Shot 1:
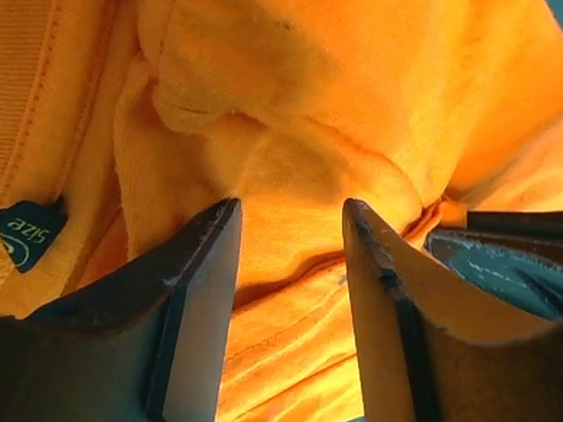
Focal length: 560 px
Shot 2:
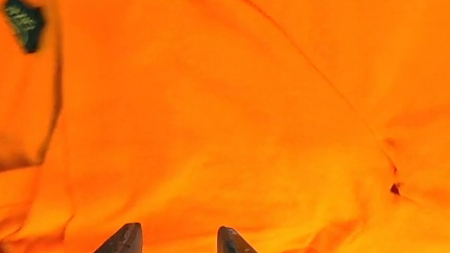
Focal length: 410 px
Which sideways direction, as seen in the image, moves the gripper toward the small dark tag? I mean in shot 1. Left.
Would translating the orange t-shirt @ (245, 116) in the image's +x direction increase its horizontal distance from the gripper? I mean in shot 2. Yes.
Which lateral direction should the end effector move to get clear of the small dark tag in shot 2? Right.
